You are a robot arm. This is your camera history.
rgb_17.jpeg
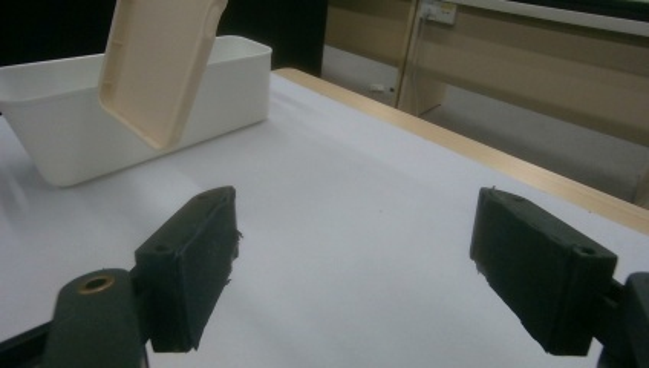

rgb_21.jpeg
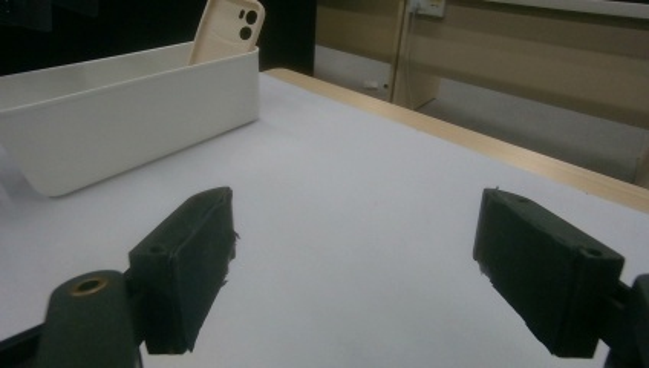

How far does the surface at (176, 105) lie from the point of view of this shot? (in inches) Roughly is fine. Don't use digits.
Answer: Fourteen inches.
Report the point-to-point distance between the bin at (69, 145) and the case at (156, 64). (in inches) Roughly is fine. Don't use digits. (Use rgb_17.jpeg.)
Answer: Six inches.
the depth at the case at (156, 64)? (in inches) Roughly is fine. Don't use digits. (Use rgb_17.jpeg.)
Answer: Nine inches.
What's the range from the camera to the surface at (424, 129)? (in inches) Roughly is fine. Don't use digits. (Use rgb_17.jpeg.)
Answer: Twenty-one inches.
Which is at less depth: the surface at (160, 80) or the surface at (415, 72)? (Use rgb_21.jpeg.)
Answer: The surface at (160, 80).
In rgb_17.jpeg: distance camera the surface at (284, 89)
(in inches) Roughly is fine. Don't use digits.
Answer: Twenty-two inches.
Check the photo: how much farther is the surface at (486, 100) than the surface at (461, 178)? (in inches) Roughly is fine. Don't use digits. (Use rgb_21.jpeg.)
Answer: Seventy-four inches.
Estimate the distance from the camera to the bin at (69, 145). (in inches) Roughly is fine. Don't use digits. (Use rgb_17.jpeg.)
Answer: Twelve inches.
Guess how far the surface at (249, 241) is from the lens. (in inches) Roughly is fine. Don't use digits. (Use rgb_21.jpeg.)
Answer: Eleven inches.
